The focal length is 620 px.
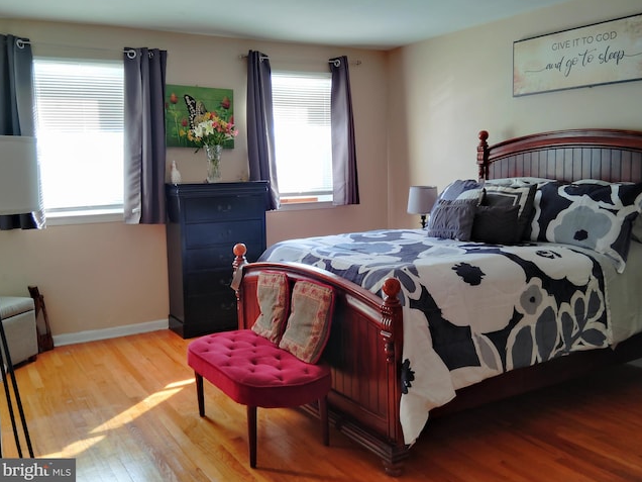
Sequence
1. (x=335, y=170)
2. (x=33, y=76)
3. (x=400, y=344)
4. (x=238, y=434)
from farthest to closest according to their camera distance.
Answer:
(x=335, y=170) → (x=33, y=76) → (x=238, y=434) → (x=400, y=344)

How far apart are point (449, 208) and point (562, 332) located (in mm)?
1101

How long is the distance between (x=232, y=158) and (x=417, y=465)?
3.28m

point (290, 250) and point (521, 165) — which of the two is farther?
point (521, 165)

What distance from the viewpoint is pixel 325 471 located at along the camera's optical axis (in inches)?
104

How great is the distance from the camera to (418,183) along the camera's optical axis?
18.6 feet

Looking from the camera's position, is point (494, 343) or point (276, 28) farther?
point (276, 28)

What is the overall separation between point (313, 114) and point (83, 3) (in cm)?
224

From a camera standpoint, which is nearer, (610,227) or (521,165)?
(610,227)

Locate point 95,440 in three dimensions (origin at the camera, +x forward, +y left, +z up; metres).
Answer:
(2.98, 1.09, -0.96)

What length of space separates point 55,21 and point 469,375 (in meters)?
3.80

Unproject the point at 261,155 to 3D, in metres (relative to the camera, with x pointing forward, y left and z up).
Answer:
(5.23, 0.50, 0.73)

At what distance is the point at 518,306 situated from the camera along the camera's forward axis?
2919mm

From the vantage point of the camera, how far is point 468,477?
2561 mm

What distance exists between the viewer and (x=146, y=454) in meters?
2.82

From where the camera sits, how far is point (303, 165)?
566 cm

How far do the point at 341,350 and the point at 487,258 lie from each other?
0.84 meters

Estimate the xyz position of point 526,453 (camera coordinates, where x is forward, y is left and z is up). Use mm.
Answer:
(2764, -922, -951)

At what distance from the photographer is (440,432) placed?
299cm

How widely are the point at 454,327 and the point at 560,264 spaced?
0.81 meters

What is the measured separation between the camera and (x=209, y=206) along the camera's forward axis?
4.72 m

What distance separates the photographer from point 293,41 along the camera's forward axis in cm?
538

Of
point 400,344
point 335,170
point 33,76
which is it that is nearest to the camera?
point 400,344
